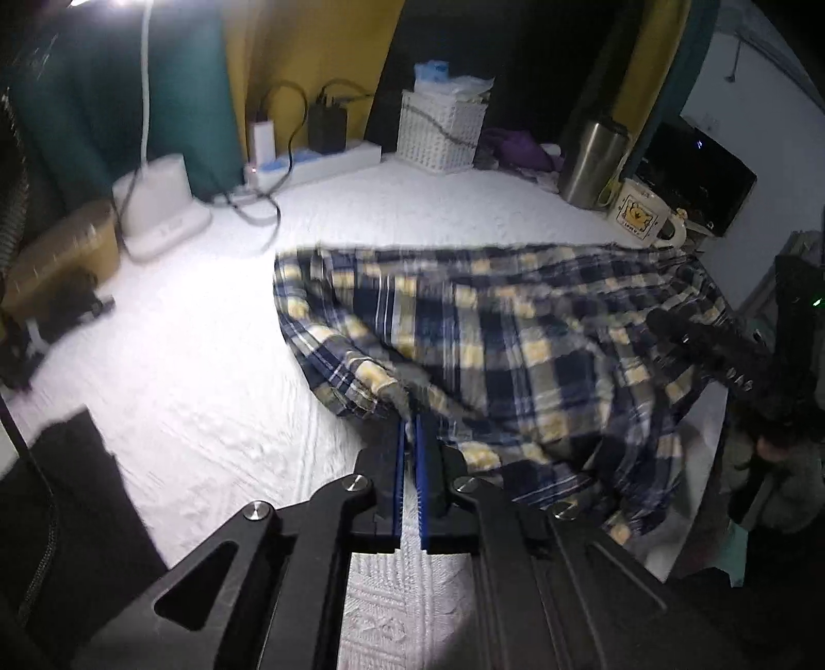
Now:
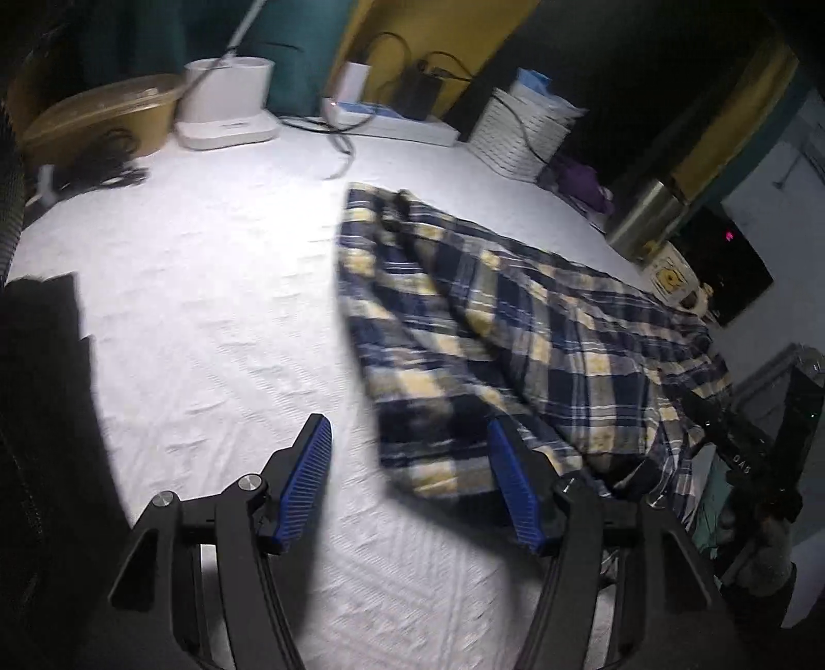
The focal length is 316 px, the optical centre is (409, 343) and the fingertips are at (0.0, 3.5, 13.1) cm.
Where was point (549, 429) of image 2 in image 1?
[499, 428]
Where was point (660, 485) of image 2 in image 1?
[628, 458]
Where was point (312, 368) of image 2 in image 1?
[277, 430]
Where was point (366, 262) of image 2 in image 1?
[304, 322]
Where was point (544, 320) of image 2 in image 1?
[473, 326]
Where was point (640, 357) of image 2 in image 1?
[606, 318]
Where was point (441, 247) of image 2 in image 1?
[356, 292]
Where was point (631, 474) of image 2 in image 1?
[594, 454]
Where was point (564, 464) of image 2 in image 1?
[505, 457]
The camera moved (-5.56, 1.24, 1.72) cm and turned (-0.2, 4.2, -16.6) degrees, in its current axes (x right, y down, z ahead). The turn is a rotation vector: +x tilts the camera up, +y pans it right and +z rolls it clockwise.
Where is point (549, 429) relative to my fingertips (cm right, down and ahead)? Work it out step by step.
In image 1: (499, 428)
Lens distortion: too large to triangulate
Depth ≈ 14.9 cm
Right of the camera ≈ 7.4 cm
Down from the camera ≈ 4.5 cm
Offset = (right, down, depth) - fingertips = (7.4, 4.5, 14.9) - (0.0, 3.5, 13.1) = (7.4, 1.0, 1.8) cm
Would the fingertips close on that exact spot? no
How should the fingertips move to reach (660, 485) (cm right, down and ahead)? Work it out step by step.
In image 1: (628, 458)
Lens distortion: too large to triangulate
Depth ≈ 11.8 cm
Right of the camera ≈ 13.7 cm
Down from the camera ≈ 7.7 cm
Offset = (right, down, depth) - fingertips = (13.7, 7.7, 11.8) - (0.0, 3.5, 13.1) = (13.7, 4.2, -1.3) cm
Would the fingertips close on that exact spot? no
